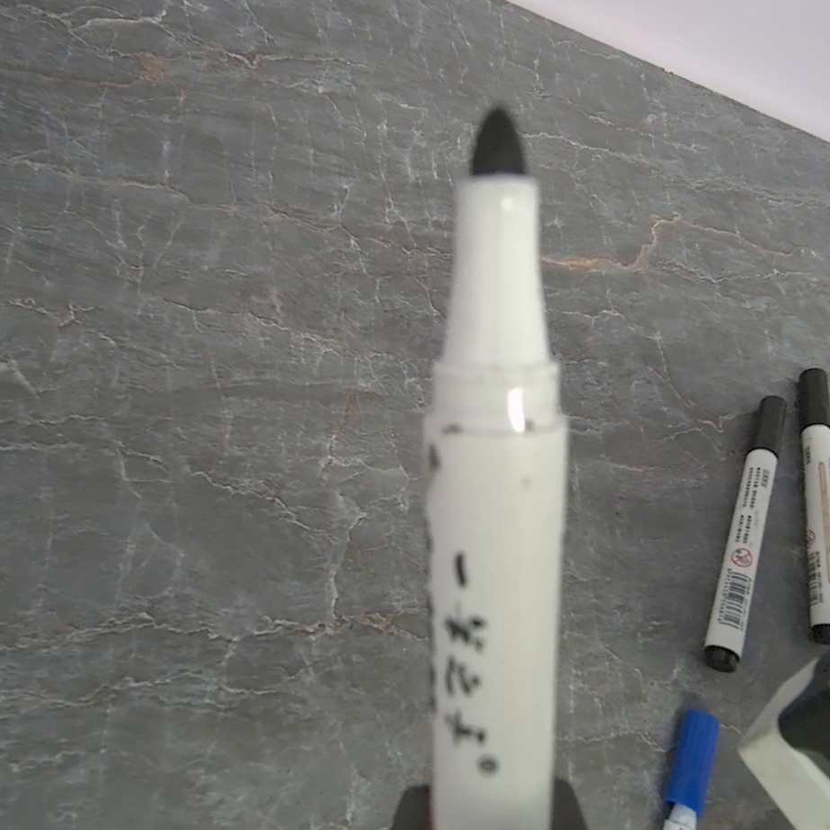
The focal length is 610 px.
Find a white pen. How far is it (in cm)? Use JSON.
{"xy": [493, 423], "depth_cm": 5.3}
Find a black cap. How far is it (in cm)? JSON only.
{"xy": [813, 382], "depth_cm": 32.4}
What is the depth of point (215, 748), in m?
0.196
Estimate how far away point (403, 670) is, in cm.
22.1
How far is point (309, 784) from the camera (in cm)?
20.0
